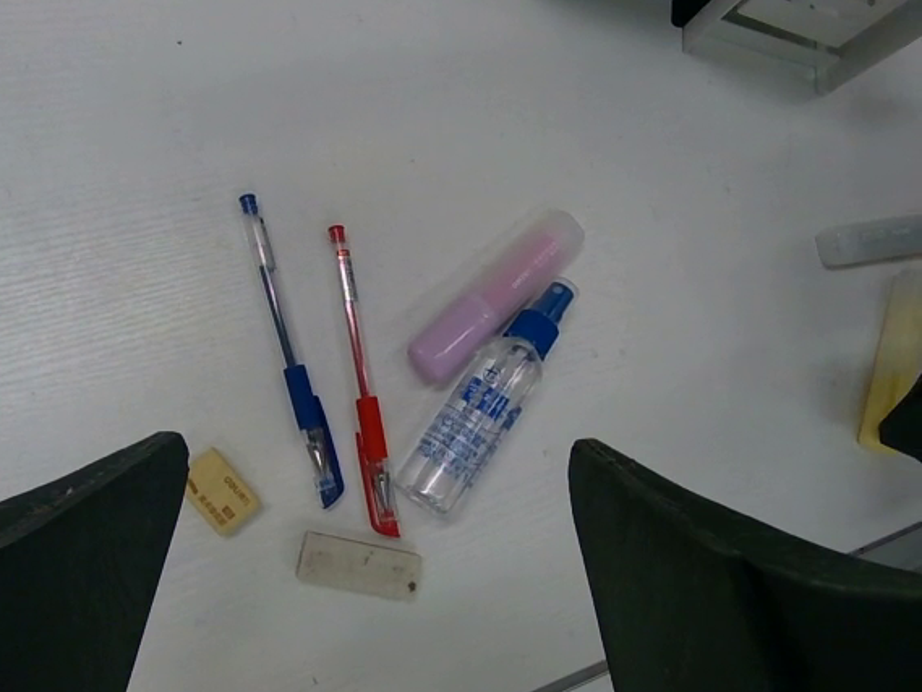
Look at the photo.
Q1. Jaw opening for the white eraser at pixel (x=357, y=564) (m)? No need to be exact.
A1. Close to 0.02 m.

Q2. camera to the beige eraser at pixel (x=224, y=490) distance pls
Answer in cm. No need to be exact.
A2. Depth: 26 cm.

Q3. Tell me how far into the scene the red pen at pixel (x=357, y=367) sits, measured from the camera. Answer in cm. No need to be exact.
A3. Around 29 cm.

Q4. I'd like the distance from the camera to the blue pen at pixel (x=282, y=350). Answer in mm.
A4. I'd estimate 290 mm.

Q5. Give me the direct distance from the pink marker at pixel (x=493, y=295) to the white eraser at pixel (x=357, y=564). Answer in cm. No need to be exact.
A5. About 14 cm, straight-line.

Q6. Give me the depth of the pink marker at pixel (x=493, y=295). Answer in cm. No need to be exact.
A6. 31 cm, roughly.

